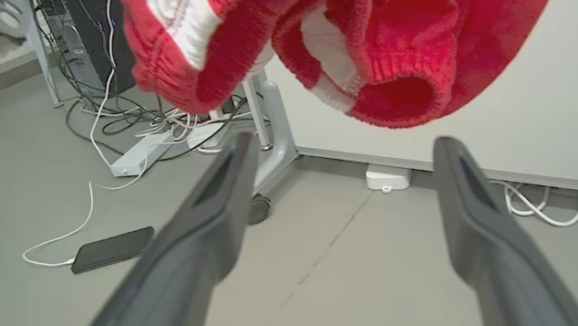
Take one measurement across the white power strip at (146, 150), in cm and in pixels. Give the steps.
True span: about 21.4 cm
Edges: (117, 176), (170, 131)
Span in pixels = sqrt((170 - 117)^2 + (176 - 131)^2) = 70 px
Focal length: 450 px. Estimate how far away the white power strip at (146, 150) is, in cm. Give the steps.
Distance = focal length * true span / span in pixels = 450 * 21.4 / 70 = 137.6 cm
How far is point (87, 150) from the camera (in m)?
1.42
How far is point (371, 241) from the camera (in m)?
0.83
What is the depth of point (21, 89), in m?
2.20
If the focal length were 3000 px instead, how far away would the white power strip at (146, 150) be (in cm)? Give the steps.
Distance = focal length * true span / span in pixels = 3000 * 21.4 / 70 = 917.1 cm
